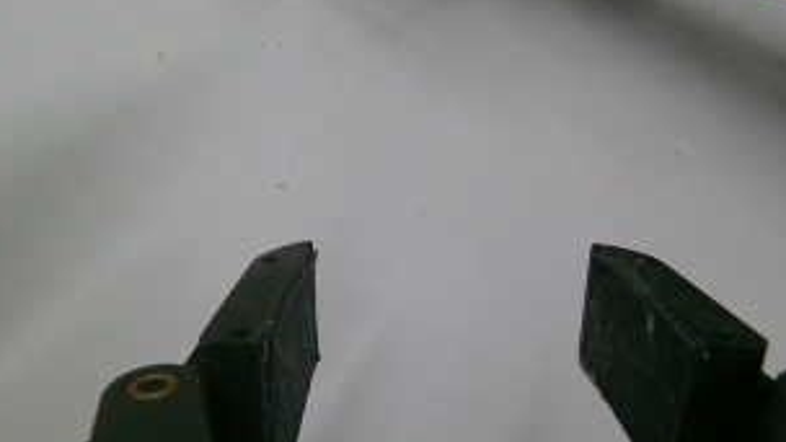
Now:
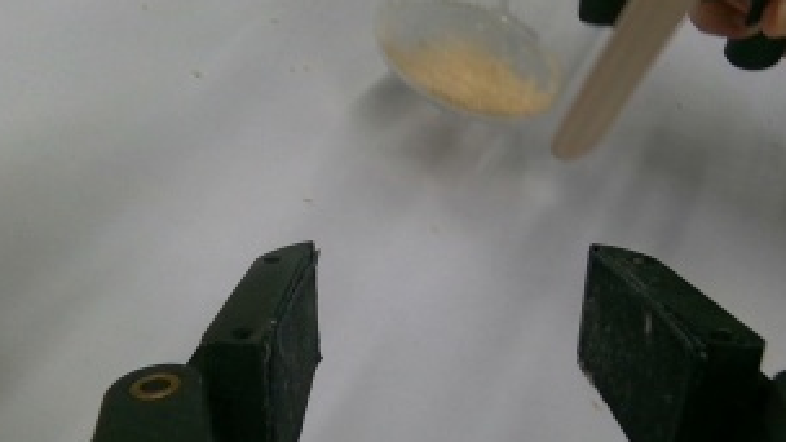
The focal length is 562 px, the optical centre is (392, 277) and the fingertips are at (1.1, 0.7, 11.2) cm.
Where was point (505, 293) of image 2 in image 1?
[501, 280]
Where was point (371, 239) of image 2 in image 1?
[353, 224]
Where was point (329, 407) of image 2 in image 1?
[326, 403]
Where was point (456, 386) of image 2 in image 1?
[452, 381]
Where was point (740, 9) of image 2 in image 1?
out of view
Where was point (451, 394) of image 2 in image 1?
[447, 390]
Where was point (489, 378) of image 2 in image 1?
[488, 372]
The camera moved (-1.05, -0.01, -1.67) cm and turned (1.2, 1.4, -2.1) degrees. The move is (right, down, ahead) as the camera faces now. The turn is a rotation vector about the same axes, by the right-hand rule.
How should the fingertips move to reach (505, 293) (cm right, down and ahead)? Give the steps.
Same point in image 1: (501, 280)
Lens distortion: small
Corrected for the turn = (501, 280) rotated by (-1.2, -1.4, 2.1) degrees = (486, 295)
Parallax in x = 486 - 505 = -19 px
Pixels from centre = 486 - 392 = 94 px
Depth = (focal length * move right - pixels from centre * move ahead) / parallax = (562 * (-1.05) - 94 * (-1.67)) / (-19) = (-590.1 - (-156.98)) / (-19) = -433.12 / (-19) = 22.8 cm
Right of the camera = (x - centre x) * depth / focal length = (505 - 392) * 22.8 / 562 = 4.6 cm
Down from the camera = (y - centre y) * depth / focal length = (293 - 277) * 22.8 / 562 = 0.6 cm
Offset = (right, down, depth) - fingertips = (4.6, 0.6, 22.8) - (1.1, 0.7, 11.2) = (3.5, -0.1, 11.6) cm
Between the fingers? no
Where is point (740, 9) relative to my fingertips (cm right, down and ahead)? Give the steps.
Same point in image 1: out of view, so can't triangulate
Estimated depth ~ 21.5 cm
Right of the camera ~ 13.5 cm
Down from the camera ~ -10.4 cm
Offset = (right, down, depth) - fingertips = (13.5, -10.4, 21.5) - (1.1, 0.7, 11.2) = (12.4, -11.1, 10.3) cm
Between the fingers? no
